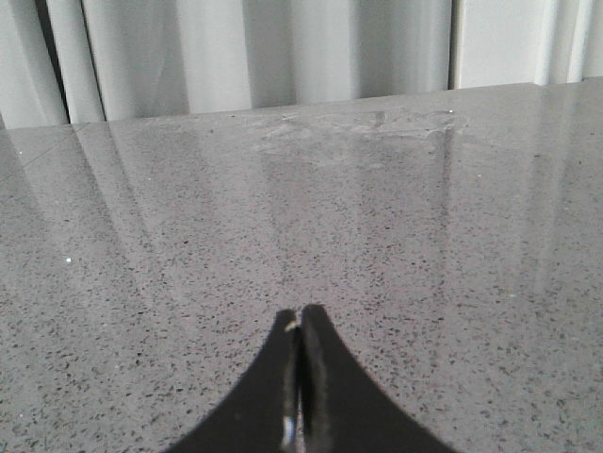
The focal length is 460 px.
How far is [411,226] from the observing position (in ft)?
1.097

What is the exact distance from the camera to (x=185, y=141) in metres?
0.587

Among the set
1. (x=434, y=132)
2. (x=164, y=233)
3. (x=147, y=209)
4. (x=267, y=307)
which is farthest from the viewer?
(x=434, y=132)

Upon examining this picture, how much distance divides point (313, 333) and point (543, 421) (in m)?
0.138

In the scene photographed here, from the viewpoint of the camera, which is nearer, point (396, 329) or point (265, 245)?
point (396, 329)

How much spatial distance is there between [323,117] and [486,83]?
0.252 meters

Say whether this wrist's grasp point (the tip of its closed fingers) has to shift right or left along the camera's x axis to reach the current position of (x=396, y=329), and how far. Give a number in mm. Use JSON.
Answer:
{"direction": "right", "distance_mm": 47}

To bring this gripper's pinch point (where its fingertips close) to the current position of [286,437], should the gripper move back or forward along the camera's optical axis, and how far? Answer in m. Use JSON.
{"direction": "back", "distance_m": 0.053}

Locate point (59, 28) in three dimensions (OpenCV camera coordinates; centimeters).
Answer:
(-33.6, -26.3, 65.9)

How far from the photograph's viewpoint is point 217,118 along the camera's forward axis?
68.0 cm

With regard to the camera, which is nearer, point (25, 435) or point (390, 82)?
point (25, 435)

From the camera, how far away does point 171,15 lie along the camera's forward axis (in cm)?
65.5

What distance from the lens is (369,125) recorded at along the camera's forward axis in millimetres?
573

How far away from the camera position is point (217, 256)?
1.051ft

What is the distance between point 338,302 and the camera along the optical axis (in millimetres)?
262

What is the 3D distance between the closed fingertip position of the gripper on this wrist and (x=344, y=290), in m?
0.157

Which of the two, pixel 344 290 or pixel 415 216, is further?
pixel 415 216

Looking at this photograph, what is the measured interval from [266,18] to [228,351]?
1.779 feet

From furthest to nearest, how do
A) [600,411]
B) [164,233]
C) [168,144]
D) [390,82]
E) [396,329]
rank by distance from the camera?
1. [390,82]
2. [168,144]
3. [164,233]
4. [396,329]
5. [600,411]

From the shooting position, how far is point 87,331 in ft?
0.850

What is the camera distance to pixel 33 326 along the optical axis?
0.268 metres

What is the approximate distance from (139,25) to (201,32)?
3.42 inches

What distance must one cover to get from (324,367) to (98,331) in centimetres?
21.2

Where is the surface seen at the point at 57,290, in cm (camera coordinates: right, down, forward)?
(-15.5, 4.8, 30.0)

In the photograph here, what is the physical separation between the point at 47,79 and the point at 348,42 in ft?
1.460

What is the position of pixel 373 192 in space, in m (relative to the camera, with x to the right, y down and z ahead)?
(0.064, -0.019, 0.393)

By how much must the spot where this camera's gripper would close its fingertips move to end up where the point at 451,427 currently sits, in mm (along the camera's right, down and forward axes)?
(57, 51, 68)
